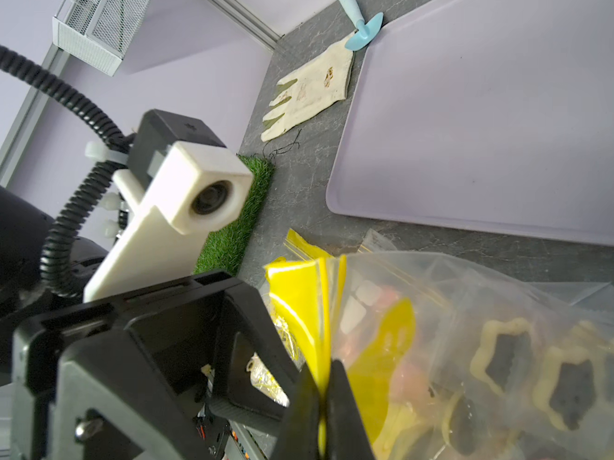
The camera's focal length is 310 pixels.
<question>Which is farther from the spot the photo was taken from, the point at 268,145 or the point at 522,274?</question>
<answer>point at 268,145</answer>
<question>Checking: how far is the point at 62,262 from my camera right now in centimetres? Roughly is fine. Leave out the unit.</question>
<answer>13</answer>
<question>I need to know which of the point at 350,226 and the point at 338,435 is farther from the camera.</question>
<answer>point at 350,226</answer>
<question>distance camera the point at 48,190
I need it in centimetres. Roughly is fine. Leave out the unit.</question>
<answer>61</answer>
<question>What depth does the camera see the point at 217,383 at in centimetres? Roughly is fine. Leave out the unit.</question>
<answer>16</answer>
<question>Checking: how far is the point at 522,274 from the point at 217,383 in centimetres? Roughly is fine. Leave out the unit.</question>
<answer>22</answer>
